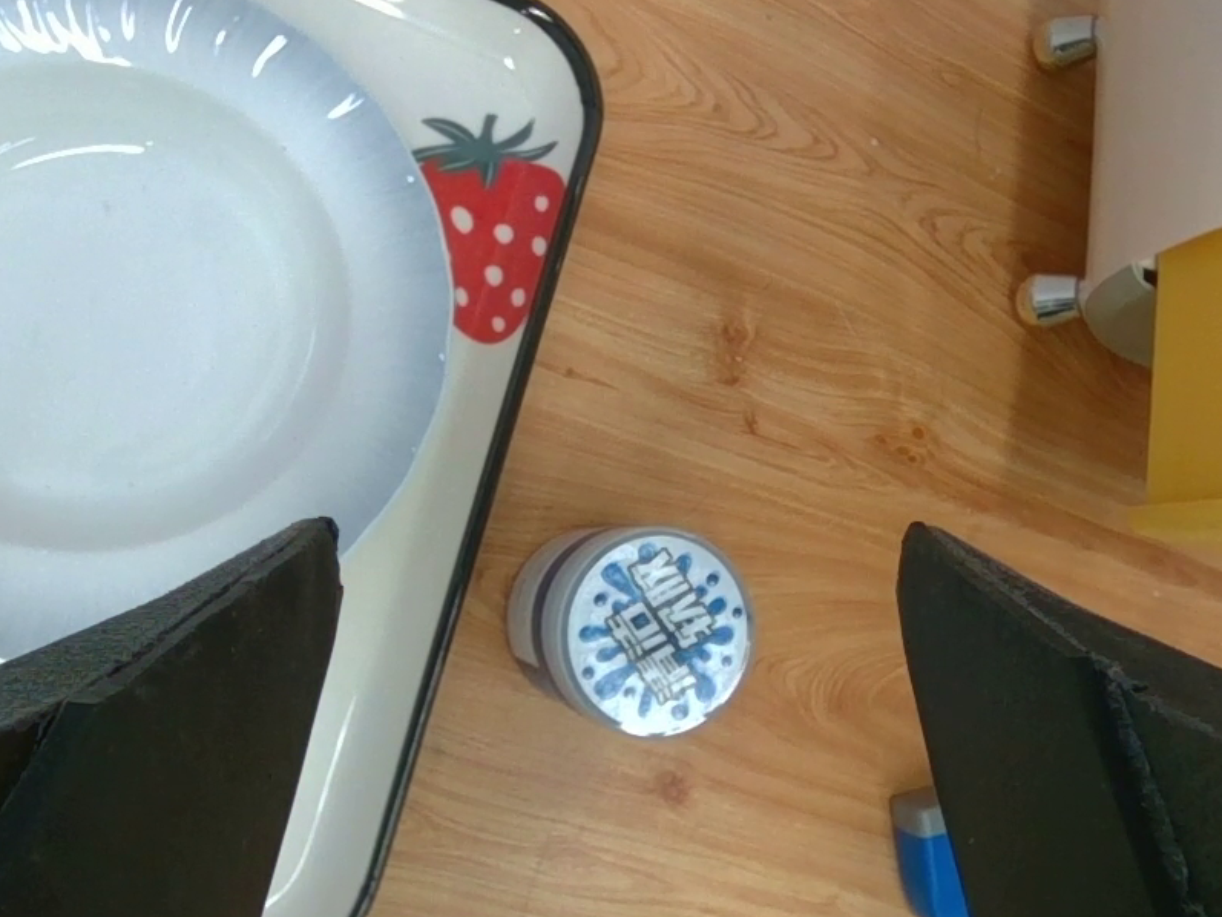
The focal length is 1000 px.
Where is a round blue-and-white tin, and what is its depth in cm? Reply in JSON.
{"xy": [626, 609], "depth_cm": 29.9}
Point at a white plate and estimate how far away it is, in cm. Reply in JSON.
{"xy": [39, 284], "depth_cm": 30.6}
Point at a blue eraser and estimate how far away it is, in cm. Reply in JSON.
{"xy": [925, 859], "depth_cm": 38.0}
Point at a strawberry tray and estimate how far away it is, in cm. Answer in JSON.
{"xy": [468, 62], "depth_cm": 37.0}
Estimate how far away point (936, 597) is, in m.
0.130
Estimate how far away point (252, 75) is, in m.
0.312
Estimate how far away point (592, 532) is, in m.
0.343
